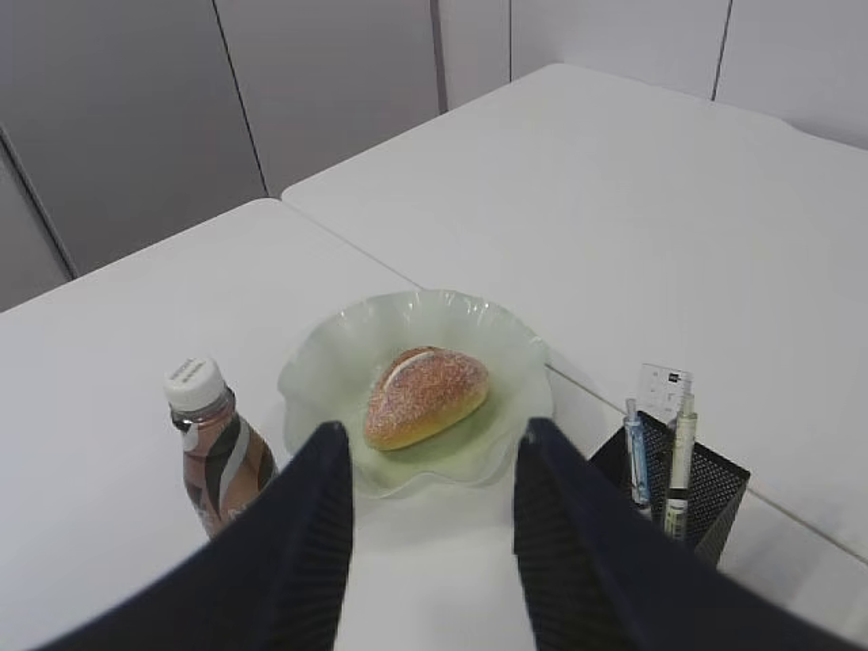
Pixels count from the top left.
Question: Find the left/right offset of the pen at column 685, row 427 relative to the tips of the gripper.
Answer: right 5.8 inches

Question: If the hand keeps moving straight where it points, how far until the fingertips are level with the pen at column 685, row 427?
Answer: 8.1 inches

